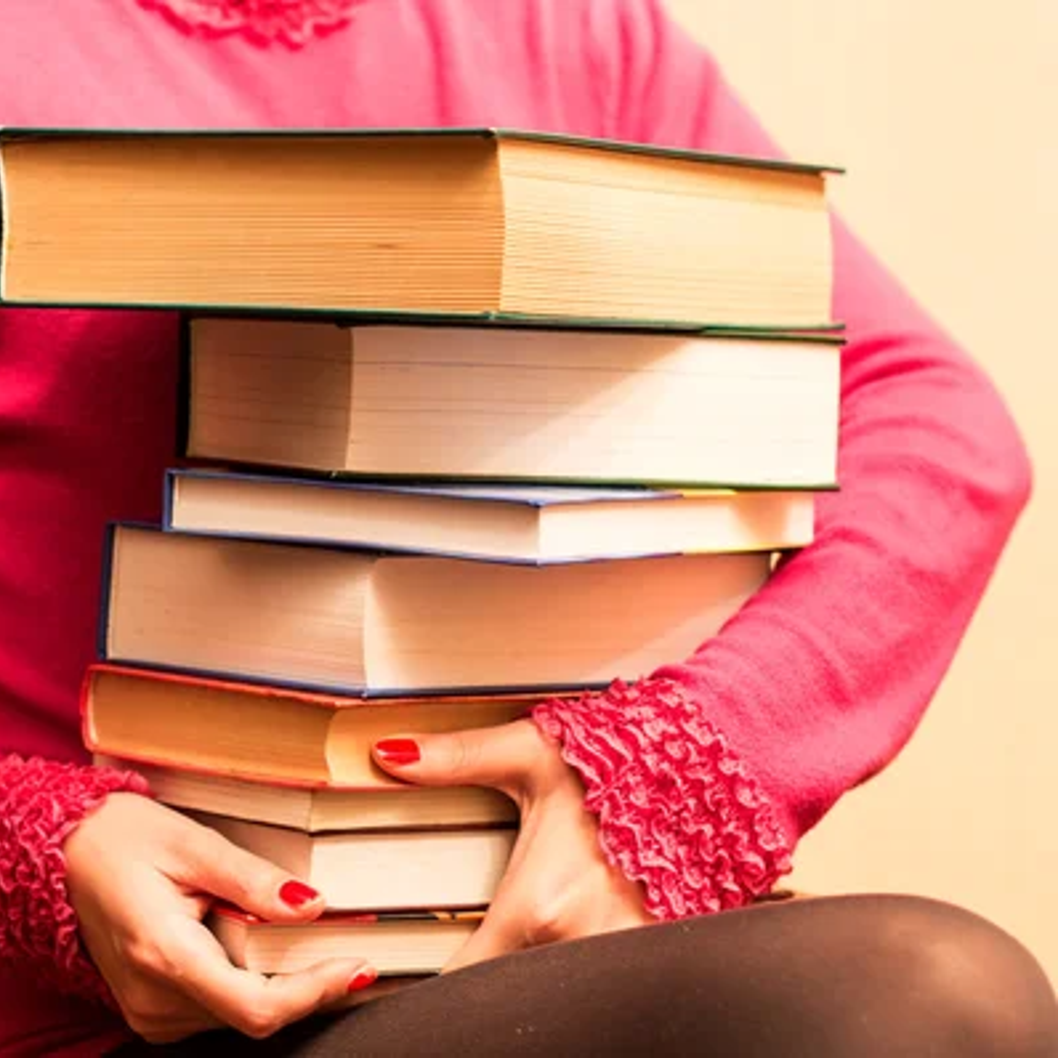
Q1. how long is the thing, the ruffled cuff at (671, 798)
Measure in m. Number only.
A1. 0.11

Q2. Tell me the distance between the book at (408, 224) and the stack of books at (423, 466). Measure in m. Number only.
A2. 0.12

